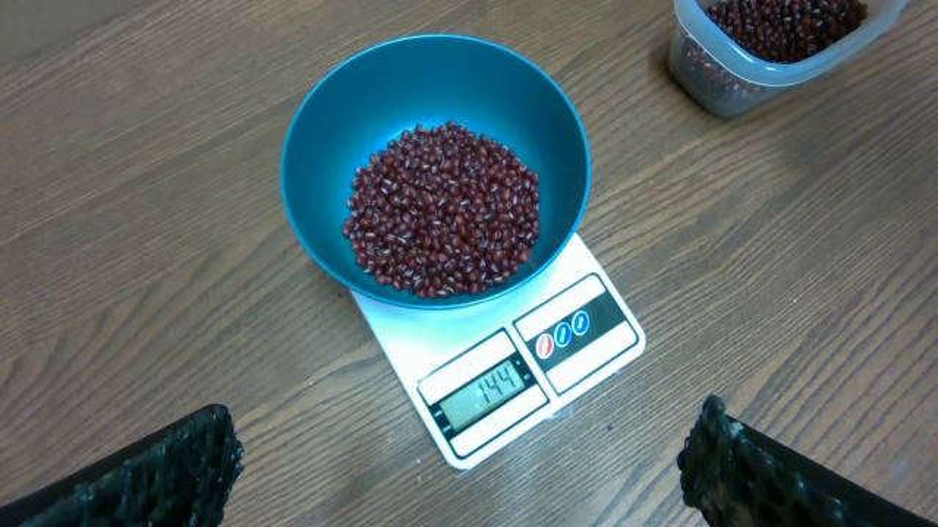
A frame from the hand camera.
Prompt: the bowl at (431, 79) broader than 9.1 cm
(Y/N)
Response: Y

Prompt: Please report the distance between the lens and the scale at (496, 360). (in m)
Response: About 0.308 m

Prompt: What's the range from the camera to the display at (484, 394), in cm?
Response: About 30.3 cm

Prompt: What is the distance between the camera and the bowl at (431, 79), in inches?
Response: About 12.2 in

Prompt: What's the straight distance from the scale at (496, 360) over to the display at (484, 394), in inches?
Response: About 0.9 in

